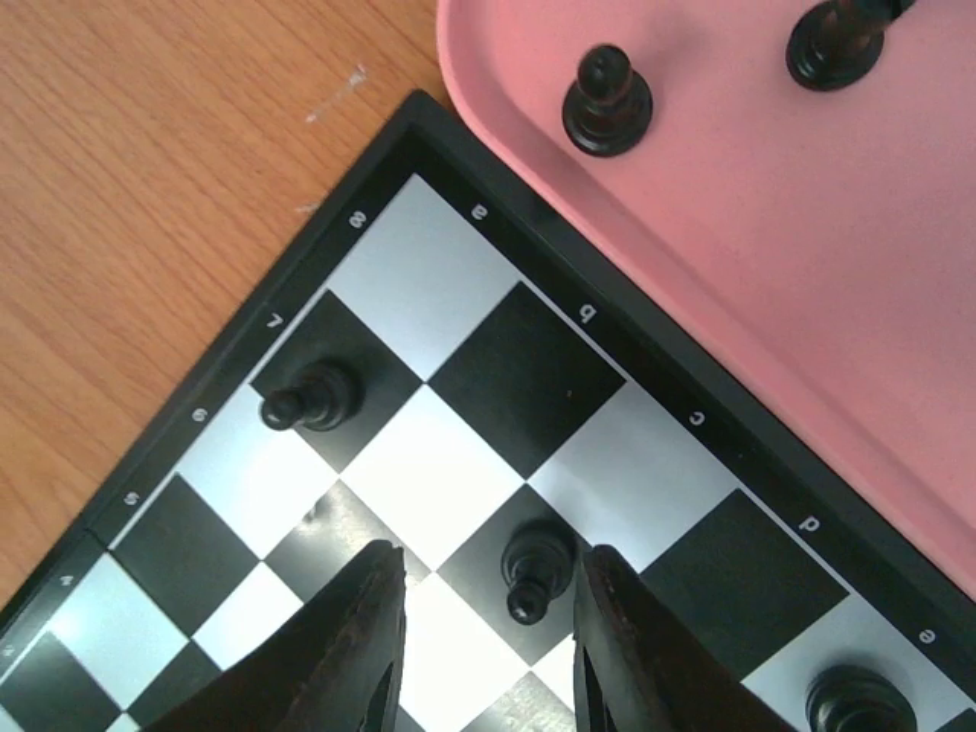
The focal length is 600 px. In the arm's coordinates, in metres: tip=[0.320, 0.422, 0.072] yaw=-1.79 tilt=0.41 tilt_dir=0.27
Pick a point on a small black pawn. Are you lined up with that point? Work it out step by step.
Small black pawn: at (540, 552)
Spot straight below the gripper: (531, 501)
Error right in the image ≈ 0.002 m
Error up in the image ≈ -0.010 m
Image right, in the arm's axes = (cos(yaw), sin(yaw)) = (cos(-1.79), sin(-1.79)) = (-0.217, -0.976)
Image up, in the arm's axes = (-sin(yaw), cos(yaw)) = (0.976, -0.217)
Move = error right * image right + error up * image up = 0.002 * (-0.217, -0.976) + (-0.010) * (0.976, -0.217) = (-0.010, 0.000) m
Goal = tip + move = (0.320, 0.422) + (-0.010, 0.000) = (0.310, 0.422) m
Distance to move = sqrt((-0.010)^2 + 0.000^2) = 0.010 m
Lined up (within 0.02 m)? 0.010 < 0.02, so yes
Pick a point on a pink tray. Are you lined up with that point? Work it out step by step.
Pink tray: at (798, 221)
Spot straight below the gripper: (531, 501)
Error right in the image ≈ 0.056 m
Error up in the image ≈ 0.063 m
Image right, in the arm's axes = (cos(yaw), sin(yaw)) = (cos(-1.79), sin(-1.79)) = (-0.217, -0.976)
Image up, in the arm's axes = (-sin(yaw), cos(yaw)) = (0.976, -0.217)
Move = error right * image right + error up * image up = 0.056 * (-0.217, -0.976) + 0.063 * (0.976, -0.217) = (0.049, -0.068) m
Goal = tip + move = (0.320, 0.422) + (0.049, -0.068) = (0.369, 0.354) m
Distance to move = sqrt(0.049^2 + (-0.068)^2) = 0.084 m
Lined up (within 0.02 m)? 0.084 >= 0.02, so no
